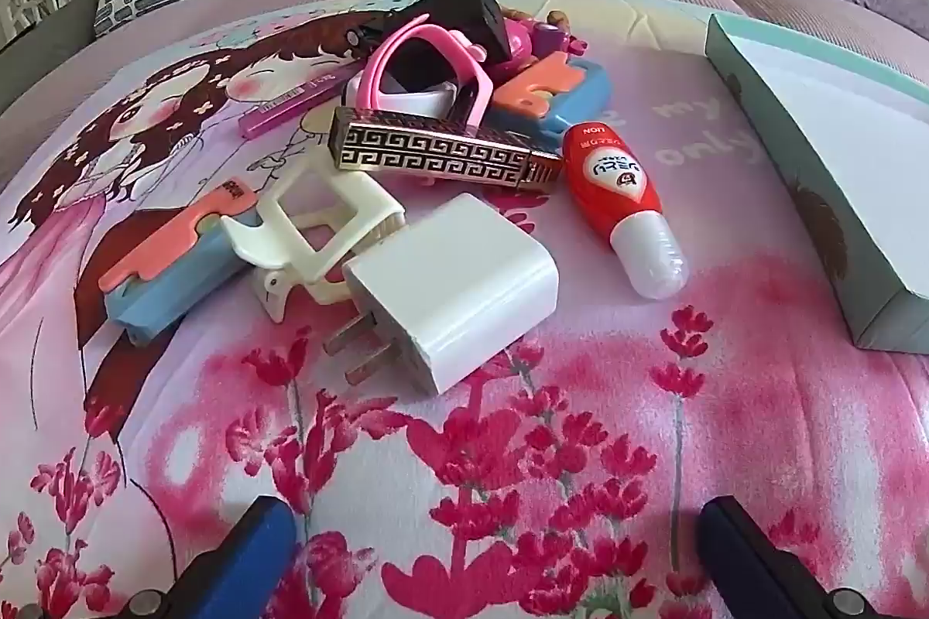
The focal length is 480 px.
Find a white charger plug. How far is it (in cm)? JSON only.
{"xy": [457, 283], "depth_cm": 11.3}
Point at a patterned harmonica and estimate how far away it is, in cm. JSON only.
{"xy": [368, 139], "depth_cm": 12.5}
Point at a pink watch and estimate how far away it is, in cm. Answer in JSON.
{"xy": [466, 56], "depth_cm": 15.4}
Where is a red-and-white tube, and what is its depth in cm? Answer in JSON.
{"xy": [612, 192], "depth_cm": 14.1}
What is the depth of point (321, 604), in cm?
9.5
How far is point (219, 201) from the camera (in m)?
0.147
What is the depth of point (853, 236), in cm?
11.8
